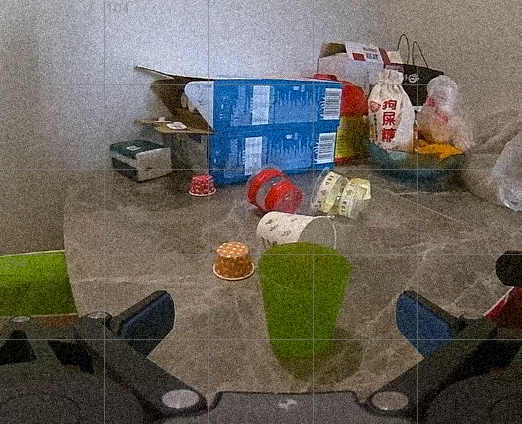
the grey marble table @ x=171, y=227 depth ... 0.522 meters
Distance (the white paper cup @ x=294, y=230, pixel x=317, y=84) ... 0.442 meters
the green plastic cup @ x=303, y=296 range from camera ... 0.256 meters
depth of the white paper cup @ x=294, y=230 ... 0.389 meters
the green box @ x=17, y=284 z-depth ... 0.404 meters
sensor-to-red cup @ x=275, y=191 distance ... 0.526 meters
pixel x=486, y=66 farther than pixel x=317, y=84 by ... 0.173 meters
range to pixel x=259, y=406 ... 0.059 meters
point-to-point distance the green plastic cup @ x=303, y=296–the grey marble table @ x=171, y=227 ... 0.316 meters
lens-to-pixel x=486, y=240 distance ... 0.487 meters
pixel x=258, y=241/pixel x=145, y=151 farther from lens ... Pixel x=145, y=151
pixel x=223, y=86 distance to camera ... 0.609 meters
